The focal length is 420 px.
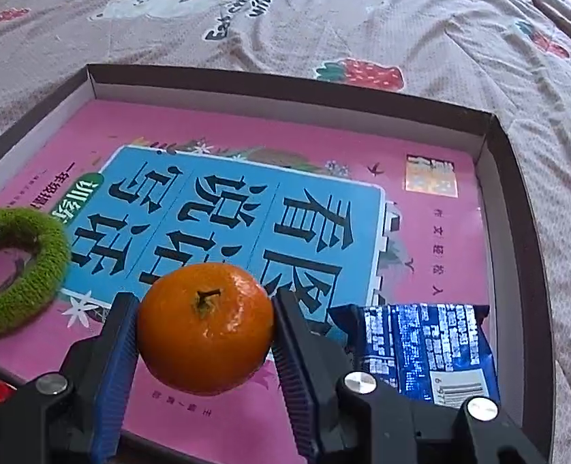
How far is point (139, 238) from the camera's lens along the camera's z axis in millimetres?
201

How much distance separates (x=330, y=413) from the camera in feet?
0.25

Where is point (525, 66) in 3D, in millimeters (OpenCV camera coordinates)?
(248, -154, 346)

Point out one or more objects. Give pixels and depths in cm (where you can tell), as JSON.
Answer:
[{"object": "ring", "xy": [1, 273]}, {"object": "book", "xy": [246, 196], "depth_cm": 22.3}]

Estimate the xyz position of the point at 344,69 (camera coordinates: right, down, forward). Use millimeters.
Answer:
(53, -134, 331)

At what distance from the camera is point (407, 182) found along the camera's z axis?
23.4 cm

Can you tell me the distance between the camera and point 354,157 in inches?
9.80

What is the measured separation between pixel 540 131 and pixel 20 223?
14.16 inches

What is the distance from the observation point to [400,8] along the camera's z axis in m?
0.42

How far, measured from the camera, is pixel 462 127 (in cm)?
24.9

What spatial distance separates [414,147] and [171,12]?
31.4 centimetres

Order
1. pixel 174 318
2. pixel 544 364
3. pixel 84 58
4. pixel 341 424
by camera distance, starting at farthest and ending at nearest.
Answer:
pixel 84 58
pixel 544 364
pixel 174 318
pixel 341 424

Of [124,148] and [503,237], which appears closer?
[503,237]

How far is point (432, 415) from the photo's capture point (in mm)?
77

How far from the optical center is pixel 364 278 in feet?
0.62

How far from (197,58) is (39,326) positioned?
26.3 cm

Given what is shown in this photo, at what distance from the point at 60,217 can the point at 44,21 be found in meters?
0.36

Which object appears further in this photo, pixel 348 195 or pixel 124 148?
pixel 124 148
